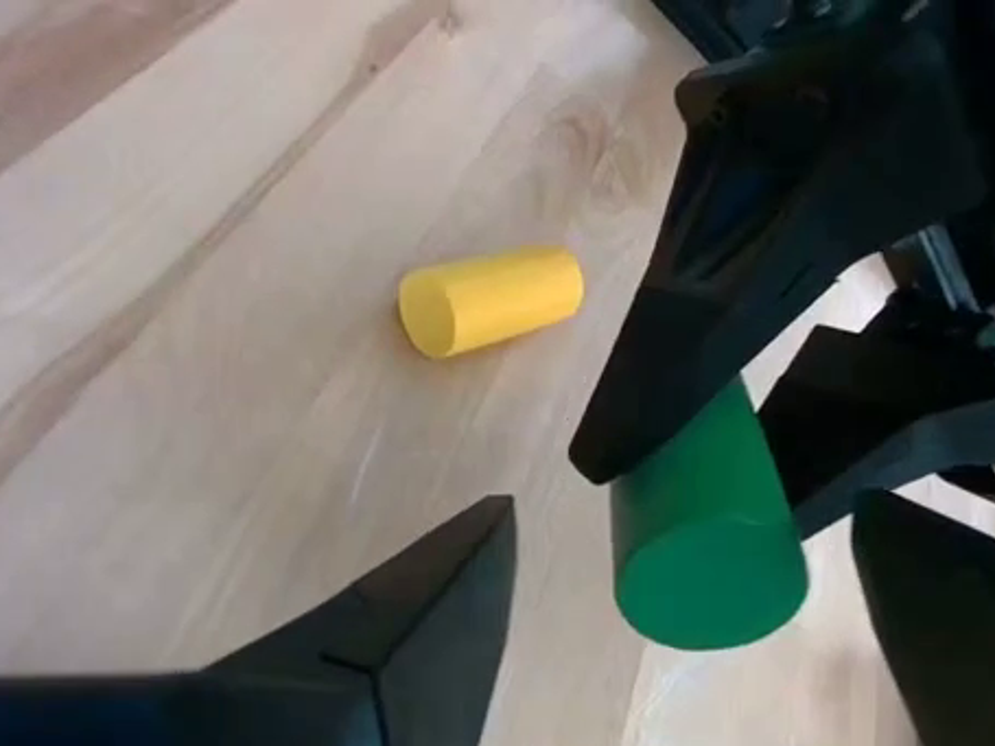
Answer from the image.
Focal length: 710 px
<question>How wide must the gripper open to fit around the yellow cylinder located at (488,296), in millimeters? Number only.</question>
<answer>29</answer>
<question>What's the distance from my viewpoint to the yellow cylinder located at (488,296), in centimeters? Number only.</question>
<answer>23.3</answer>
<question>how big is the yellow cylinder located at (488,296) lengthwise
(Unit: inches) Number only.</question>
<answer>2.7</answer>
